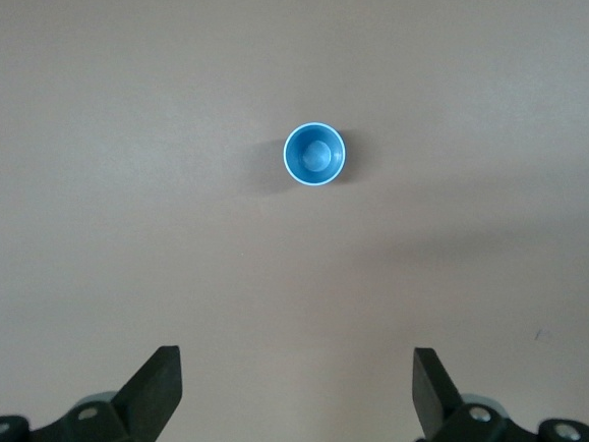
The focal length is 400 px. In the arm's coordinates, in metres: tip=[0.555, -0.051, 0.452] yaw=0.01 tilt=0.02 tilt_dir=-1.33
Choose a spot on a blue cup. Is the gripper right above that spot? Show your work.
Blue cup: pixel (314, 147)
Going straight down, the gripper lands at: (314, 231)
Offset right in the picture ≈ 0.004 m
Offset up in the picture ≈ 0.128 m
Picture right, in the arm's axes = (cos(yaw), sin(yaw)) = (cos(0.01), sin(0.01)) = (1.000, 0.010)
Picture up, in the arm's axes = (-sin(yaw), cos(yaw)) = (-0.010, 1.000)
Move = offset right × picture right + offset up × picture up = 0.004 × (1.000, 0.010) + 0.128 × (-0.010, 1.000) = (0.003, 0.128) m
Target = tip + move = (0.555, -0.051) + (0.003, 0.128) = (0.558, 0.077) m
Length of the move = √(0.003² + 0.128²) = 0.128 m
Lined up (within 0.02 m)? 0.128 ≥ 0.02, so no
